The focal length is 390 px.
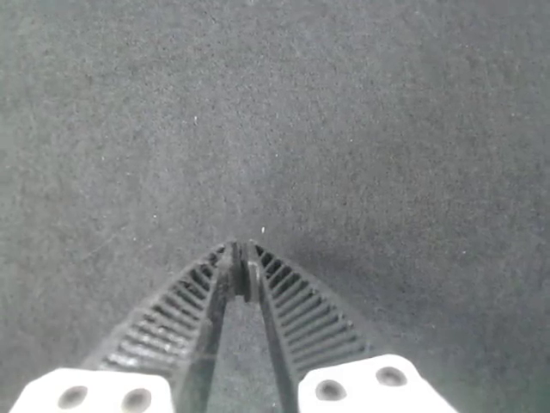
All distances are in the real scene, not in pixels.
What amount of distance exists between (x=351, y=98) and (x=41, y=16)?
4.94 inches

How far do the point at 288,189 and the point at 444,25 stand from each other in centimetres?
7.9

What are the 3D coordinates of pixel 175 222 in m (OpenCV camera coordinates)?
(-0.035, 0.008, 0.145)

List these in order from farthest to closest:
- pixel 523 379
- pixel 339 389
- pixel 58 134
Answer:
pixel 58 134 → pixel 523 379 → pixel 339 389

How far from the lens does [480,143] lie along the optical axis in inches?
5.28

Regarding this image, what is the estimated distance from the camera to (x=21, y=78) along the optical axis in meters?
0.15

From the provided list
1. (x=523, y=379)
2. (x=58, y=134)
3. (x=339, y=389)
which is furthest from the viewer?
(x=58, y=134)

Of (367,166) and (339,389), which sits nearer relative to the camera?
(339,389)

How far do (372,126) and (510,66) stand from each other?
5.0 cm

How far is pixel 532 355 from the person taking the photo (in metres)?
0.13

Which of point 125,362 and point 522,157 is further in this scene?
point 522,157

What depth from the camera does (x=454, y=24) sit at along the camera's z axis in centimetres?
13.7

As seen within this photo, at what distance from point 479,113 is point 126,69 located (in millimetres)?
129

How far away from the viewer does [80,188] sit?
0.15 metres

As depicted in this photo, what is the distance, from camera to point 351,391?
7.2cm

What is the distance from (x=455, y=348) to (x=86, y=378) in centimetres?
11.5

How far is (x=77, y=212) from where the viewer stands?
0.491 ft

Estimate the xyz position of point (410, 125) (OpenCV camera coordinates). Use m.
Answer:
(0.049, -0.026, 0.137)

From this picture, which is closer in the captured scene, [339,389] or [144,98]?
[339,389]

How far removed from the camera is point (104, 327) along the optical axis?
0.15 m

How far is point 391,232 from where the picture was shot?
0.14 metres

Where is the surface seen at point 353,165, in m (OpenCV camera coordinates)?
(0.030, -0.012, 0.139)

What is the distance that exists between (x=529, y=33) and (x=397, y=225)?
0.08 meters
